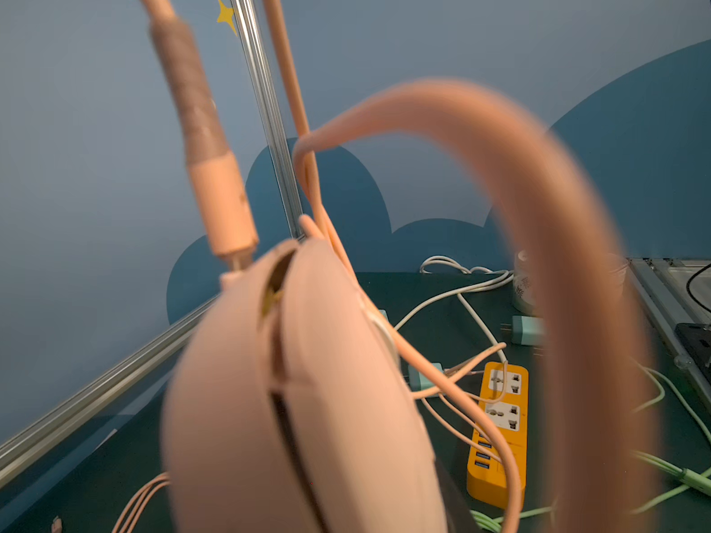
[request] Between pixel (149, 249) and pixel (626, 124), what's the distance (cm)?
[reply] Close to 79 centimetres.
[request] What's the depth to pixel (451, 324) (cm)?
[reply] Pixel (451, 324) sits about 50 centimetres away.
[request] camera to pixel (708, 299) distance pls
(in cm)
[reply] 47 centimetres.
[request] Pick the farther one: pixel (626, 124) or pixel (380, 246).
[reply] Pixel (380, 246).
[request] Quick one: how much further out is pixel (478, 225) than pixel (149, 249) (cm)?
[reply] Estimated 20 centimetres.
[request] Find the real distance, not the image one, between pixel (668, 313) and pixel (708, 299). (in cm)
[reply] Around 9 centimetres.
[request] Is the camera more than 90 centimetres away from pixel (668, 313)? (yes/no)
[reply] No.
